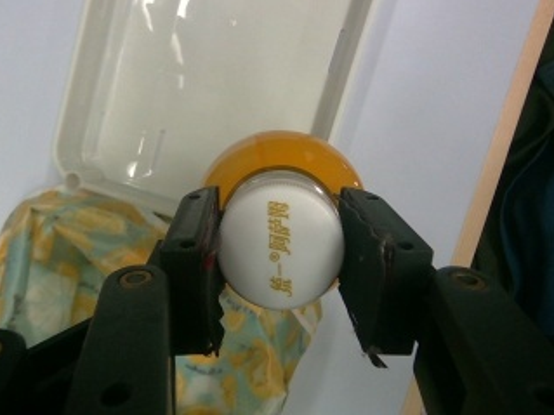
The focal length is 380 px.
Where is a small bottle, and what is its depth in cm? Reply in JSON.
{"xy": [282, 174], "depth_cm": 10.2}
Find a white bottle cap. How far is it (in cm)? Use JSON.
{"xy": [282, 240], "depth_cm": 9.3}
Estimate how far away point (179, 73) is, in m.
0.308
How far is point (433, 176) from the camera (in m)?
0.304
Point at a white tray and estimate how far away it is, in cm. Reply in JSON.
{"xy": [202, 72], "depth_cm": 30.7}
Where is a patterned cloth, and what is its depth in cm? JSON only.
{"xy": [77, 235], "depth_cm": 21.8}
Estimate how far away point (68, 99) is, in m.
0.284
